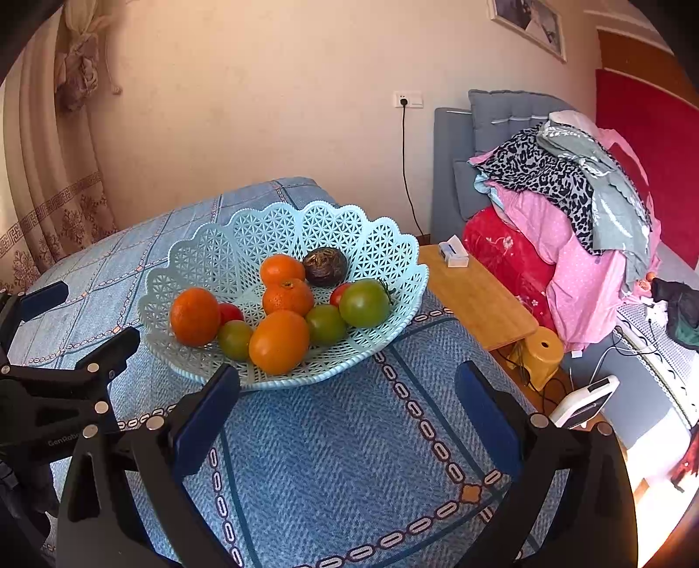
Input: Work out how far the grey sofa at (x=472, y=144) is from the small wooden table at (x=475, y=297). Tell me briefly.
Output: Around 944 millimetres.
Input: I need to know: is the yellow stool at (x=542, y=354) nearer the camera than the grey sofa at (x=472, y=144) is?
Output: Yes
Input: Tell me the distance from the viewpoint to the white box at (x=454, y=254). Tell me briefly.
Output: Roughly 1027 millimetres.
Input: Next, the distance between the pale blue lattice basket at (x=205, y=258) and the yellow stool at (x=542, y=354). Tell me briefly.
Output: It's about 1083 millimetres.
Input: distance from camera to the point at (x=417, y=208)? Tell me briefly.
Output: Around 1549 millimetres.
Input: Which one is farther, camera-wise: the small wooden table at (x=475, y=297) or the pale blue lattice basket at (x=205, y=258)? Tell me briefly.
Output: Probably the small wooden table.
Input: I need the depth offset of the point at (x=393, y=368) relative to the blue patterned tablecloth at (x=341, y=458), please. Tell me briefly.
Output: 51 millimetres behind.
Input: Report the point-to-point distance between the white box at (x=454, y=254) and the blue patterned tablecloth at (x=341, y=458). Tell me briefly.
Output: The distance is about 1029 millimetres.
